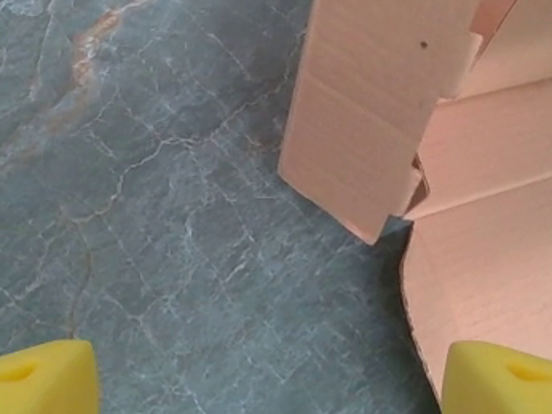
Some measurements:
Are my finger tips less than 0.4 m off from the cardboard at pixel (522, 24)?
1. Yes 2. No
1.
